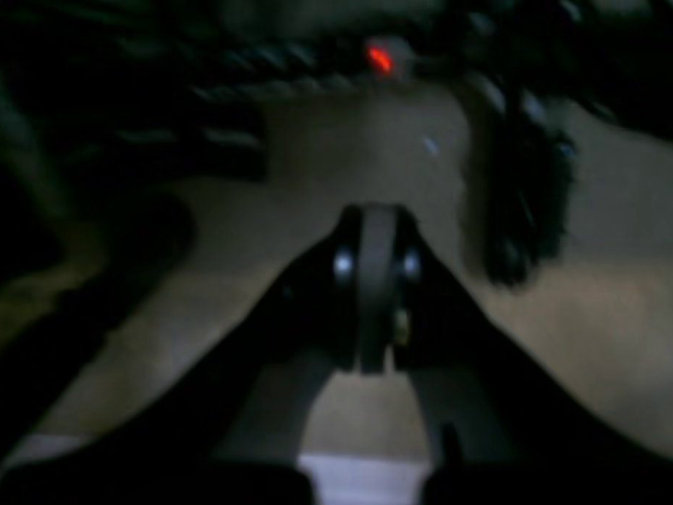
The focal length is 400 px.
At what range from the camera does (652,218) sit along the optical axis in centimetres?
39.5

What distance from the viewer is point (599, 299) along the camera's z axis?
445 mm

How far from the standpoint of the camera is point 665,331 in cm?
44.6

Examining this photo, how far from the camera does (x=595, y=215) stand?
405 millimetres

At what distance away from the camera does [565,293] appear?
0.45 m

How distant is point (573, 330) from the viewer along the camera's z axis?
469 millimetres
